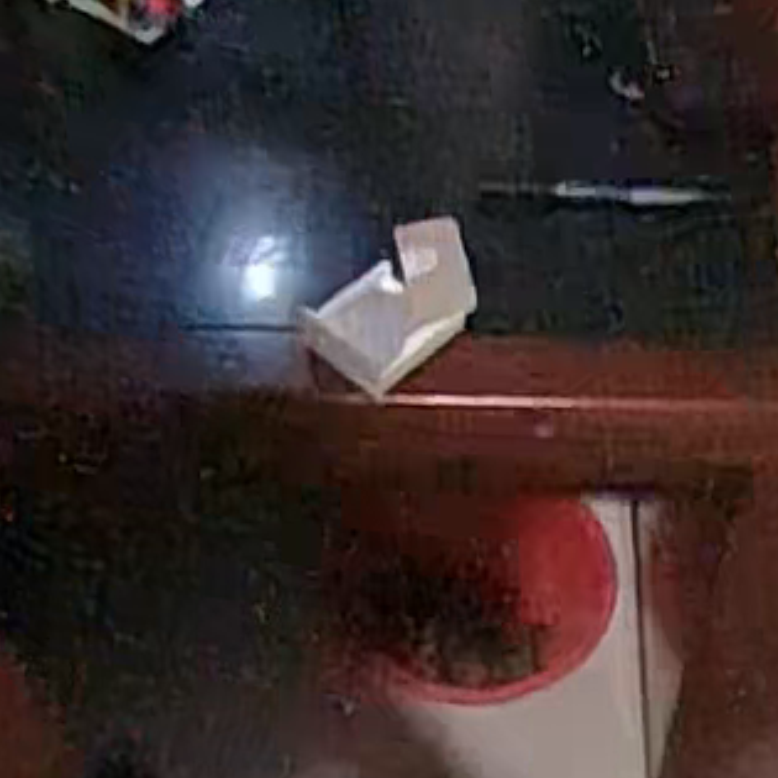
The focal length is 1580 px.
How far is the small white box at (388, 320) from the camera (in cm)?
79.4
